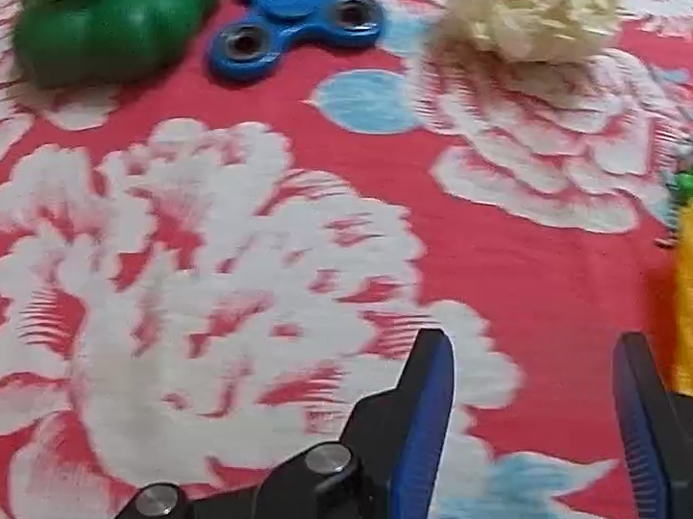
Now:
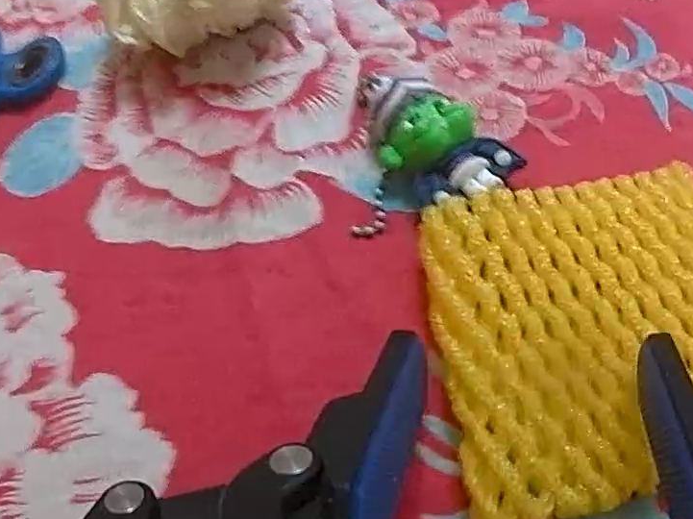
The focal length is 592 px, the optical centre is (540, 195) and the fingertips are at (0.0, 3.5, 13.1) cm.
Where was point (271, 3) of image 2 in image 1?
[589, 52]
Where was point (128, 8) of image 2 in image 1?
[490, 11]
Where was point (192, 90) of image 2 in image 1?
[517, 97]
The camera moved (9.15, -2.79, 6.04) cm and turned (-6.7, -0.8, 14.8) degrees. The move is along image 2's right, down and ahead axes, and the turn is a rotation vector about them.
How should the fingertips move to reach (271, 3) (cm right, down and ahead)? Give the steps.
In image 1: (589, 52)
Lens distortion: too large to triangulate
Depth ≈ 16.7 cm
Right of the camera ≈ -8.5 cm
Down from the camera ≈ -6.1 cm
Offset = (right, down, depth) − fingertips = (-8.5, -6.1, 16.7) − (0.0, 3.5, 13.1) = (-8.5, -9.6, 3.6) cm
Between the fingers? no
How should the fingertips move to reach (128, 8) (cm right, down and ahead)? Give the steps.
In image 1: (490, 11)
Lens distortion: too large to triangulate
Depth ≈ 14.4 cm
Right of the camera ≈ -12.8 cm
Down from the camera ≈ -5.8 cm
Offset = (right, down, depth) − fingertips = (-12.8, -5.8, 14.4) − (0.0, 3.5, 13.1) = (-12.8, -9.3, 1.3) cm
Between the fingers? no
